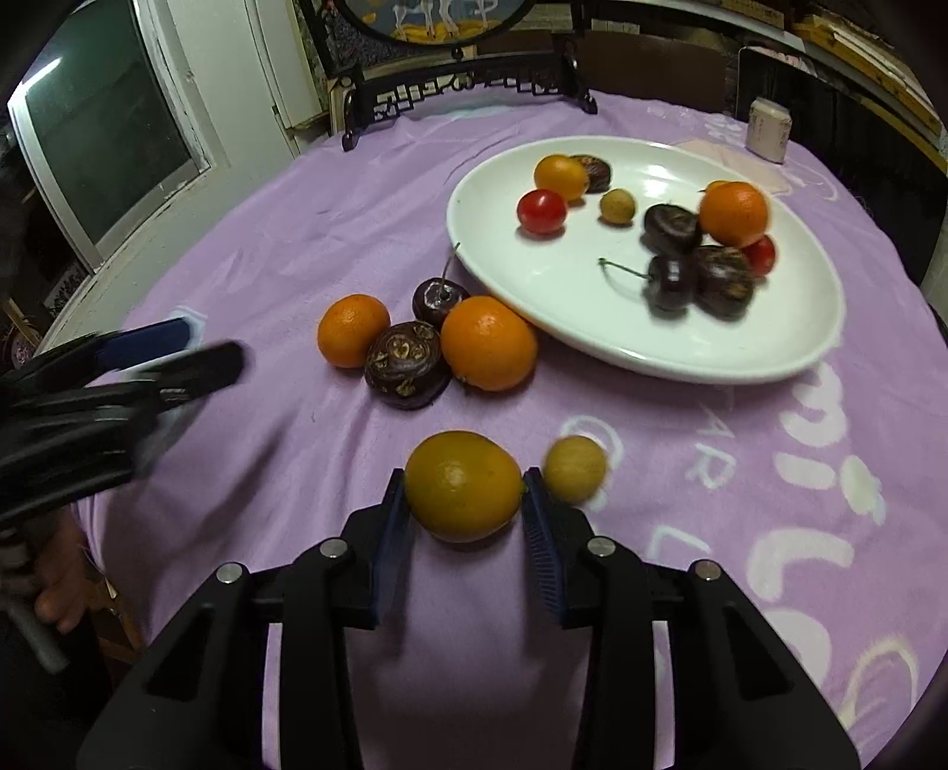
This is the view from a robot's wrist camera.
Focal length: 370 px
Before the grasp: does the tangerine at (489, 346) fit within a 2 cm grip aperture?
No

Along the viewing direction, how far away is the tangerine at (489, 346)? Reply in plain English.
Looks like 13.5 cm.

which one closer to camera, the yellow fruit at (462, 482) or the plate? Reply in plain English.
The yellow fruit is in front.

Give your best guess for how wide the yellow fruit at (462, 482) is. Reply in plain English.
Probably around 3.7 cm.

